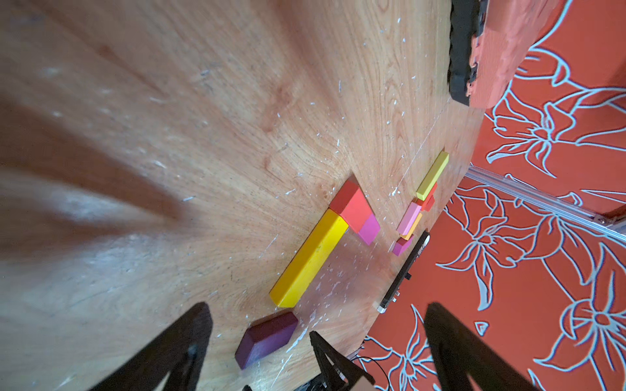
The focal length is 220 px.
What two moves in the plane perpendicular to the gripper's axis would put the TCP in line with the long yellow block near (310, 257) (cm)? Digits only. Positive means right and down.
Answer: (-0.5, 4.9)
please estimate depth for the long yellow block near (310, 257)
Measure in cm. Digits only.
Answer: 19.3
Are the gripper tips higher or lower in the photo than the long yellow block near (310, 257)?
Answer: lower
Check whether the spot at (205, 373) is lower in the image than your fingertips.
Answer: yes
